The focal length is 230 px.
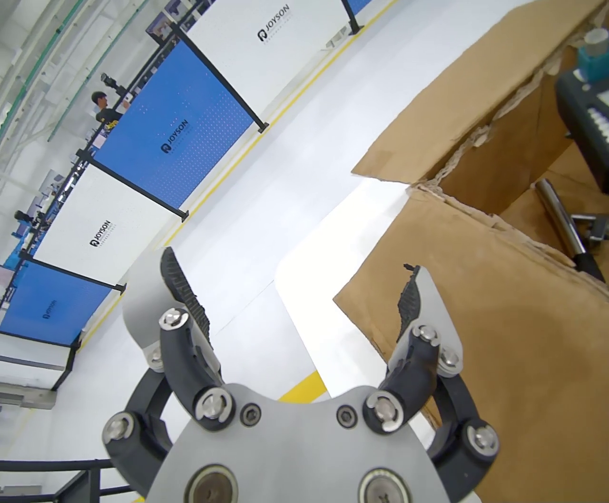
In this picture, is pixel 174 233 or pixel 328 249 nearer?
pixel 328 249

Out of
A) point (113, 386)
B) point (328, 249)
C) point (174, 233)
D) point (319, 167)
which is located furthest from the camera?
point (174, 233)

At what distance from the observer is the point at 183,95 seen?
2.10 m

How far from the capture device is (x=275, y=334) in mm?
1313

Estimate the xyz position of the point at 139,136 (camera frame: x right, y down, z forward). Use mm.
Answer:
(-1536, -1175, 2159)

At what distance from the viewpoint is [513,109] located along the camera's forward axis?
0.18m

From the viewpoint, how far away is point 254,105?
2.38 metres

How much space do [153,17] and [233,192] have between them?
565.6 centimetres

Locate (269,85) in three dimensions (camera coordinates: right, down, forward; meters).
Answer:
(-0.269, -1.781, 2.322)

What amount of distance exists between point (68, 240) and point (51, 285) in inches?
28.55

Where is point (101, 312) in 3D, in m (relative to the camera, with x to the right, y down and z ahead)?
(-2.781, 0.796, 3.134)

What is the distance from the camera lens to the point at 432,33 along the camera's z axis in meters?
1.56

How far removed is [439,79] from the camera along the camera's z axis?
0.25 meters

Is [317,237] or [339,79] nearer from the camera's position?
[317,237]

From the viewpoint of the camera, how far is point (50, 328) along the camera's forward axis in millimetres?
2929

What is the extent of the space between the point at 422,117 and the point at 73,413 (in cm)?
389.9

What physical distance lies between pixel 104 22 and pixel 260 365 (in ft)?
25.54

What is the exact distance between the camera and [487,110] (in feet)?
0.58

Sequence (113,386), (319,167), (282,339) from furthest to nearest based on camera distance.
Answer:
(113,386), (319,167), (282,339)

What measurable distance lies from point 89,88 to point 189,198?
5060 mm

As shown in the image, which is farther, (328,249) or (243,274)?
(243,274)

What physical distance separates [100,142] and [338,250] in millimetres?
2820

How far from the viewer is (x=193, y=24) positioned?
71.55 inches
